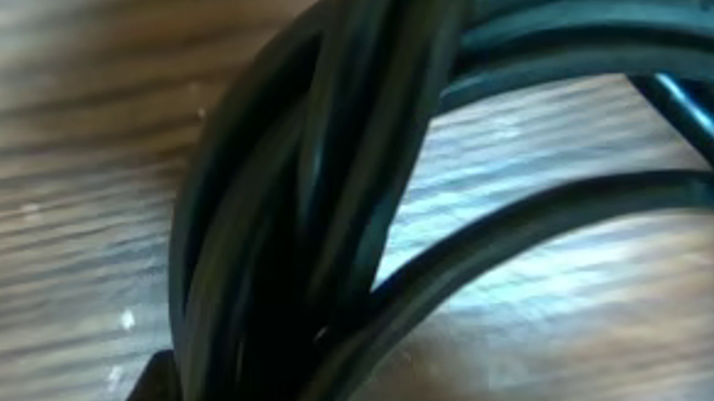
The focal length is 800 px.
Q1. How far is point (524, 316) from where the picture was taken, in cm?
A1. Roughly 13.4 cm.

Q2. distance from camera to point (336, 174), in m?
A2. Roughly 0.078 m.

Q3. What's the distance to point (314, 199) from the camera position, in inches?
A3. Roughly 3.1 in.

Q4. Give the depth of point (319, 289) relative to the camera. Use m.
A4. Roughly 0.080 m.

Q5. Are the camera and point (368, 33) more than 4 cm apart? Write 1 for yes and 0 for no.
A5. 1

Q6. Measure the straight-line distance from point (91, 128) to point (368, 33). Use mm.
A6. Roughly 55 mm.

